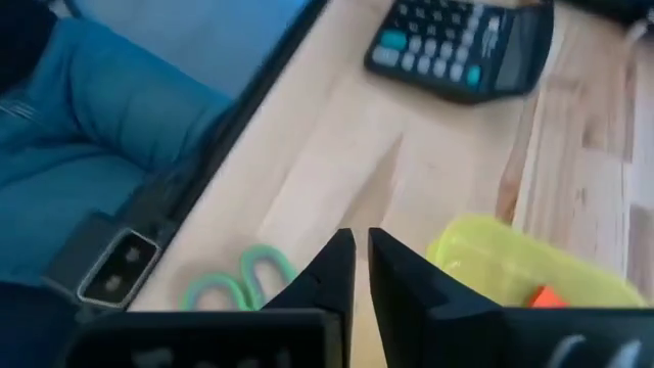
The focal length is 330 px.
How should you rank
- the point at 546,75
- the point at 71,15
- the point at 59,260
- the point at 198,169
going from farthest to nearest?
the point at 71,15
the point at 546,75
the point at 198,169
the point at 59,260

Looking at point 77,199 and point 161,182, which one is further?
point 77,199

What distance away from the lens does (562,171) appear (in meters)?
0.274

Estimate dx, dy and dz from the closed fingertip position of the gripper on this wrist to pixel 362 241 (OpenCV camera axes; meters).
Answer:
(0.011, 0.023, 0.132)

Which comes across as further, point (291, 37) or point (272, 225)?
point (291, 37)

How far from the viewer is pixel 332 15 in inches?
13.32

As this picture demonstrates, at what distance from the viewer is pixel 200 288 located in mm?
224

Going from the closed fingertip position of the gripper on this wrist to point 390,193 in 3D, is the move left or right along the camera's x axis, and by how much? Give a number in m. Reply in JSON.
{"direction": "right", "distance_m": 0.035}

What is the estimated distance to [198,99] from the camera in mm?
421

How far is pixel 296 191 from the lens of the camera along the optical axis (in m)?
0.256

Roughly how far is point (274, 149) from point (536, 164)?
22.0 centimetres

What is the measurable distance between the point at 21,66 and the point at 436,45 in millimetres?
505

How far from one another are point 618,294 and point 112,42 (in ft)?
1.968

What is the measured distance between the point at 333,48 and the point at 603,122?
25.8cm

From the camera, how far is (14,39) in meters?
0.412

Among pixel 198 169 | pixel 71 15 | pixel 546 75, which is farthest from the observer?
pixel 71 15

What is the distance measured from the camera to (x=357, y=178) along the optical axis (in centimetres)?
26.3

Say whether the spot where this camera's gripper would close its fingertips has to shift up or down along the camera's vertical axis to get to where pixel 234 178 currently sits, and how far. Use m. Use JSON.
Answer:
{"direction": "up", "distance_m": 0.024}

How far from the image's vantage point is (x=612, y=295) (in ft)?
0.683

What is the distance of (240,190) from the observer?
254 millimetres

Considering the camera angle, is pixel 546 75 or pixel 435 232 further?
pixel 546 75

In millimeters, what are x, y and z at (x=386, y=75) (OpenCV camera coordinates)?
(49, -101, 301)

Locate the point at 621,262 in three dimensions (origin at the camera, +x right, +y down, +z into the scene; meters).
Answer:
(0.215, 0.057, 0.243)

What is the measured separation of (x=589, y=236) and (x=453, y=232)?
0.350 feet

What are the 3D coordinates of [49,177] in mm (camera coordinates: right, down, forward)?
(-370, -11, 423)

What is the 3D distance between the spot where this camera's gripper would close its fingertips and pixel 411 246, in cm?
14.3

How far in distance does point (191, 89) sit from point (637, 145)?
483mm
